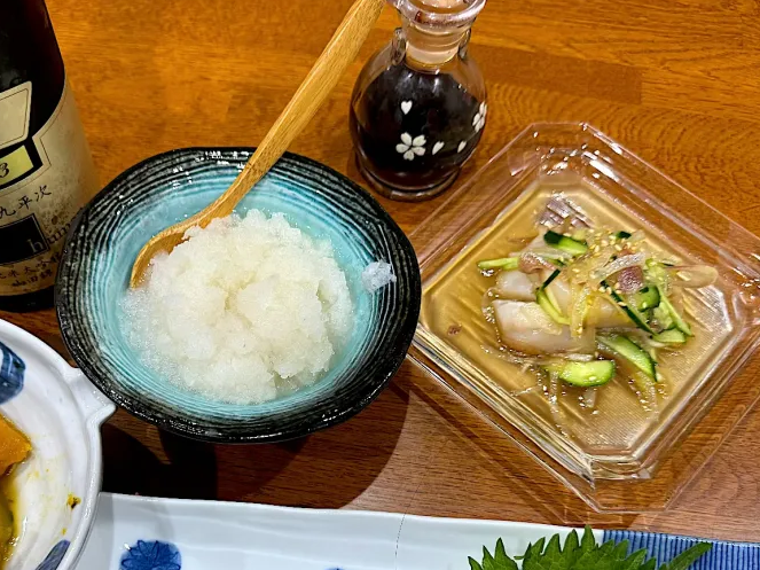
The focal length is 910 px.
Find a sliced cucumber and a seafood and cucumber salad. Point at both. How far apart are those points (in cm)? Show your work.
Sliced cucumber: at (584, 372), depth ≈ 36.6 cm
Seafood and cucumber salad: at (590, 302), depth ≈ 37.4 cm
Difference in the image plane ≈ 2.9 cm
Depth difference = 37.4 − 36.6 = 0.8 cm
Straight-line distance = √(difference in the image plane² + depth difference²) = √(2.9² + 0.8²) = 3.0 cm
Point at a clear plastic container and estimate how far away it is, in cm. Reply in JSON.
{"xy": [620, 420], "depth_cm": 36.1}
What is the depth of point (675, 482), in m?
0.343
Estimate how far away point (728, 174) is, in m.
0.419
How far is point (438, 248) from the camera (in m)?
0.390
